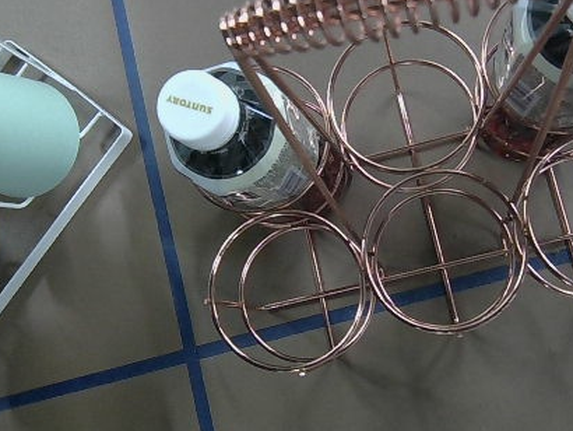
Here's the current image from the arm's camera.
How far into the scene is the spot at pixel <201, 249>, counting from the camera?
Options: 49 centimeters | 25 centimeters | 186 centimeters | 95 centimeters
49 centimeters

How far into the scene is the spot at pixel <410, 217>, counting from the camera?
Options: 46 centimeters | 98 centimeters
46 centimeters

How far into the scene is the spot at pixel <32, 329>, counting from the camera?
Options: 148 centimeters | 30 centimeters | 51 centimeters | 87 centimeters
51 centimeters

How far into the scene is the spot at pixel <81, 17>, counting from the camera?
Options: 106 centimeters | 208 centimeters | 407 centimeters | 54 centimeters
54 centimeters

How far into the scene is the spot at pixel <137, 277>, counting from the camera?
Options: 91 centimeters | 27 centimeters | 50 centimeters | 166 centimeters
50 centimeters

